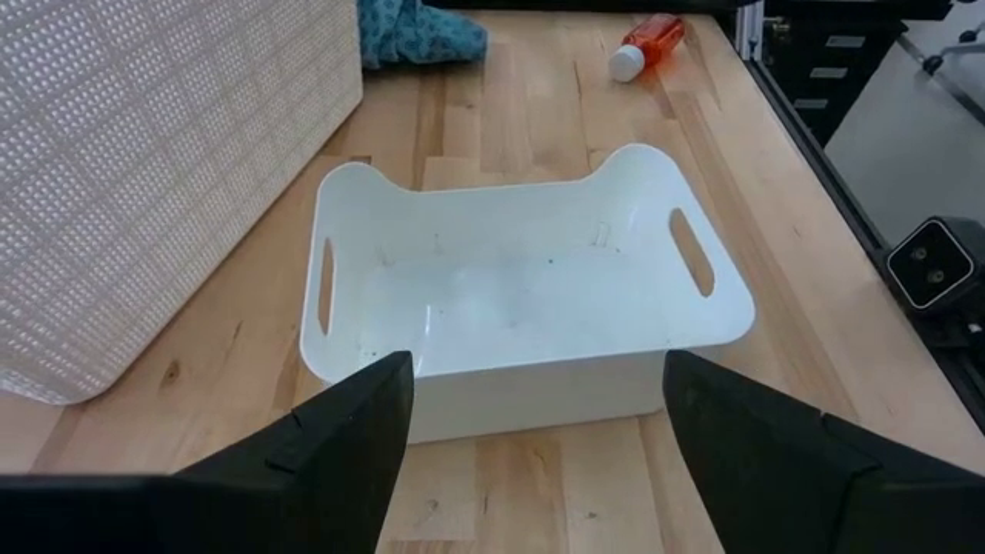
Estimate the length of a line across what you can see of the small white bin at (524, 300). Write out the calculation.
Actual size ~ 19.5 cm
Edge pixels: (302, 307), (742, 278)
Size in the image = sqrt((742 - 302)**2 + (307 - 278)**2) = 441 px
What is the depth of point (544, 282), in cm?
32.4
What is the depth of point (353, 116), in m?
0.44
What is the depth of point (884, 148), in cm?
191.1
